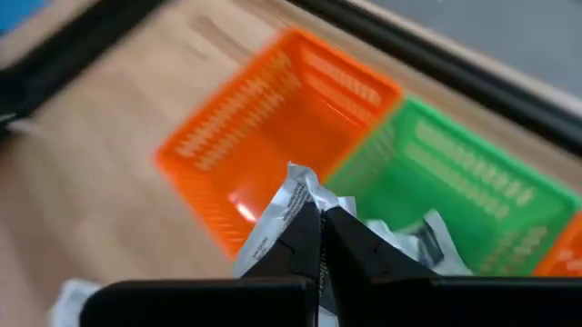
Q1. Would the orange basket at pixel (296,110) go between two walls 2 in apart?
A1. no

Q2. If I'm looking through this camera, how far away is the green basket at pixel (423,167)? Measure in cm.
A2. Depth: 21.8 cm.

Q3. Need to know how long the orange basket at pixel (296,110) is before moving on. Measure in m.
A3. I'd guess 0.148 m.

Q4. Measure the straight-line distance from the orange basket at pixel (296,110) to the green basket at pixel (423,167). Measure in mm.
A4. About 118 mm, straight-line.

